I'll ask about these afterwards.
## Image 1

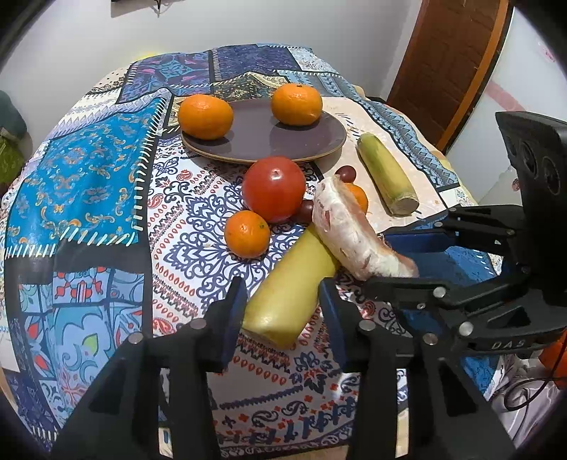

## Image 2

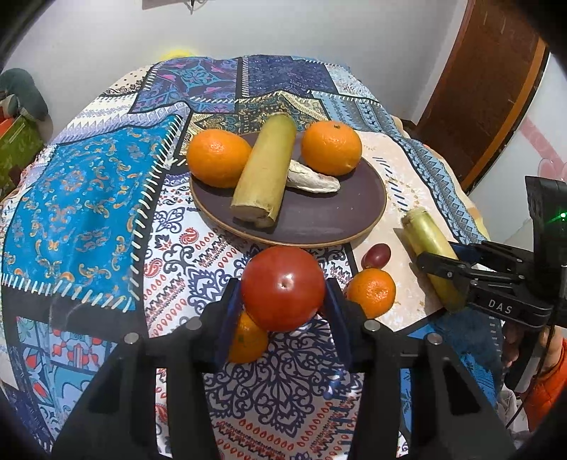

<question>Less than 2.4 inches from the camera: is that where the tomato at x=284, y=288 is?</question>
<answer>No</answer>
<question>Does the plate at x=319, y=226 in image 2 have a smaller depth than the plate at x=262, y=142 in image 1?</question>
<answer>Yes</answer>
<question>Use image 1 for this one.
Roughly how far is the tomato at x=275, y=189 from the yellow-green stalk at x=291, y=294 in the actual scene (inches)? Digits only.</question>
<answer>2.8</answer>
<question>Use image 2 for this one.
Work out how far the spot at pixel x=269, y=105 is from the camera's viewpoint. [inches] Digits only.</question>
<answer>12.3</answer>
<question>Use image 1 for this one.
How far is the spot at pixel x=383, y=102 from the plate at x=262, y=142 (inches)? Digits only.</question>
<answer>89.4</answer>
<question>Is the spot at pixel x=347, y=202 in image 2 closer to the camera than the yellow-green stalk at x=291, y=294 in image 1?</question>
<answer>No</answer>
